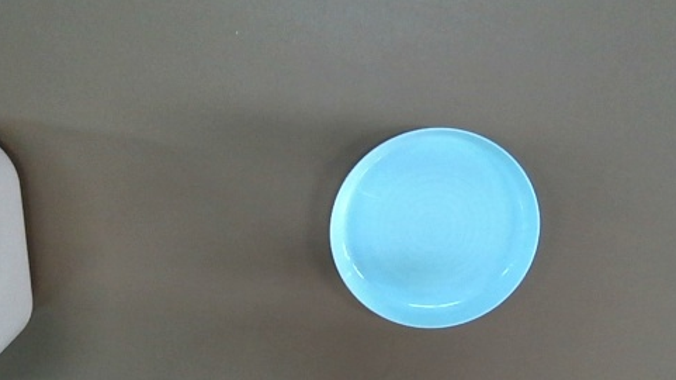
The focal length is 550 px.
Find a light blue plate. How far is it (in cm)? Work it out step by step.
Position in the image: (436, 225)
Edge pixels: (329, 228), (540, 228)
Apparent size = 540 - 329 = 211 px
True size: about 18.6 cm
Distance = focal length * true size / apparent size = 550 * 18.6 / 211 = 48.5 cm
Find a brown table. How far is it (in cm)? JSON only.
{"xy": [644, 42], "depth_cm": 44.2}
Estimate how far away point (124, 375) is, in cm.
53.8
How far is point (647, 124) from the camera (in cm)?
46.8
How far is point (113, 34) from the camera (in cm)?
41.9
